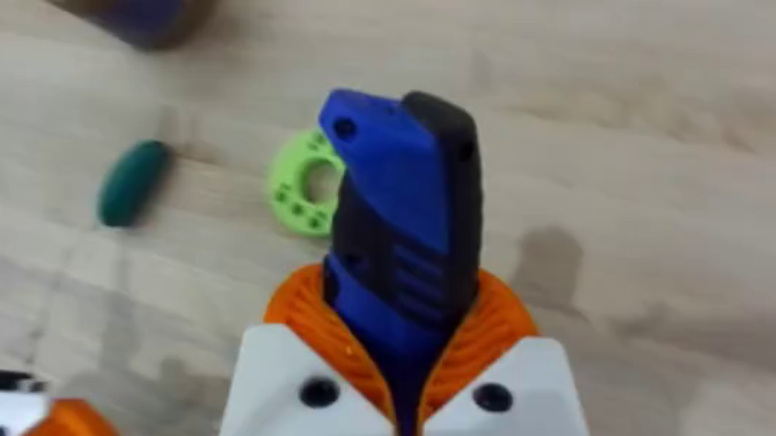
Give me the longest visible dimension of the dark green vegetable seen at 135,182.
roughly 89 millimetres
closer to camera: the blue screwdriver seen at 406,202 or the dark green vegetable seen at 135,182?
the blue screwdriver
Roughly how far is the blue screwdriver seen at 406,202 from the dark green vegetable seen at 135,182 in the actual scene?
roughly 395 millimetres
